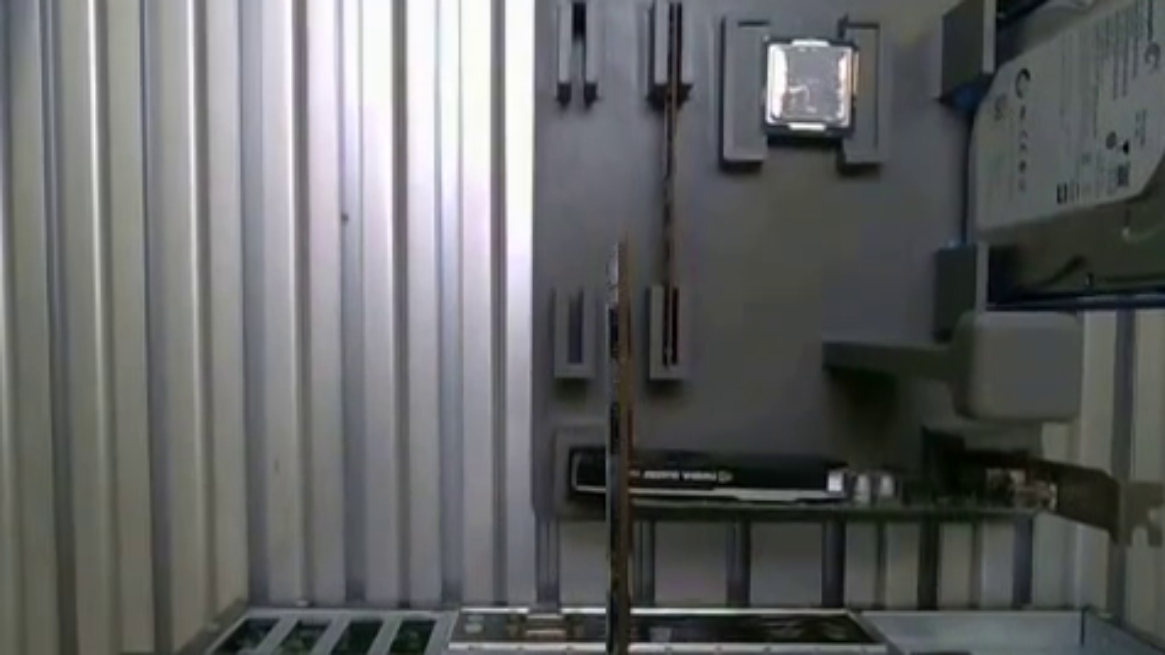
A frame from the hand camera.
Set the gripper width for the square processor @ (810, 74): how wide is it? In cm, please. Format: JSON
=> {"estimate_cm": 3.4}
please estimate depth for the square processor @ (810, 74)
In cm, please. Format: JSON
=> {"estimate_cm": 36.7}
